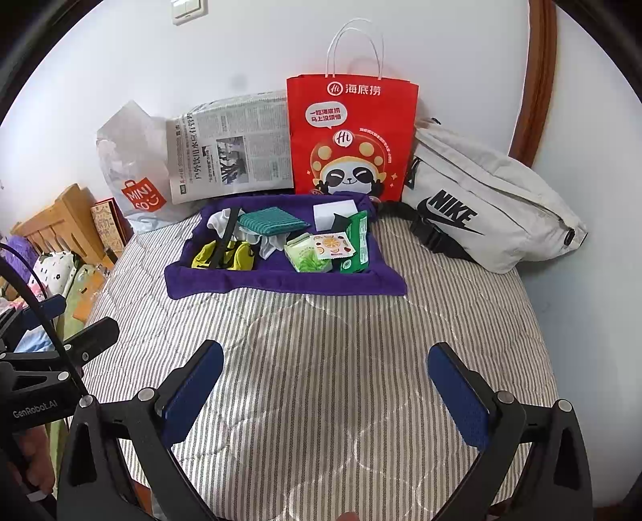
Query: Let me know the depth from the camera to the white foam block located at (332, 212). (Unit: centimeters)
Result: 43.9 centimeters
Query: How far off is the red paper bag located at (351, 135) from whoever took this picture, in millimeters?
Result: 400 millimeters
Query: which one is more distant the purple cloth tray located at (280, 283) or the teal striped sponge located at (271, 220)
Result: the teal striped sponge
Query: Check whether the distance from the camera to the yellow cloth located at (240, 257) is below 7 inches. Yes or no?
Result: no
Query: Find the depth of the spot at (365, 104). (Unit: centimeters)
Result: 35.2 centimeters
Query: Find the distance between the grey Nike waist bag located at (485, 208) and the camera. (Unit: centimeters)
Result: 34.5 centimeters
